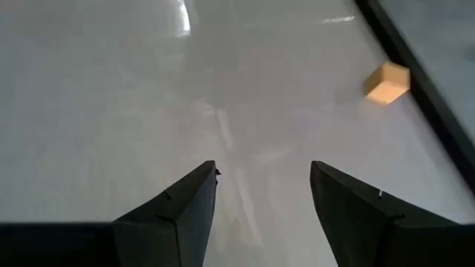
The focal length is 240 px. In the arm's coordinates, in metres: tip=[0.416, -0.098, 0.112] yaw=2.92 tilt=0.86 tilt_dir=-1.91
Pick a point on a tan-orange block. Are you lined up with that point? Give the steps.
Tan-orange block: at (387, 84)
Going straight down, the gripper lands at: (231, 216)
Gap right in the picture: about 0.168 m
Gap up in the picture: about 0.138 m
Picture right, in the arm's axes = (cos(yaw), sin(yaw)) = (cos(2.92), sin(2.92)) = (-0.976, 0.220)
Picture up, in the arm's axes = (-sin(yaw), cos(yaw)) = (-0.220, -0.976)
Move = gap right * picture right + gap up * picture up = 0.168 * (-0.976, 0.220) + 0.138 * (-0.220, -0.976) = (-0.194, -0.098) m
New position = tip + move = (0.416, -0.098) + (-0.194, -0.098) = (0.222, -0.196) m
Length of the move = sqrt((-0.194)^2 + (-0.098)^2) = 0.217 m
Lined up (within 0.02 m)? 0.217 >= 0.02, so no
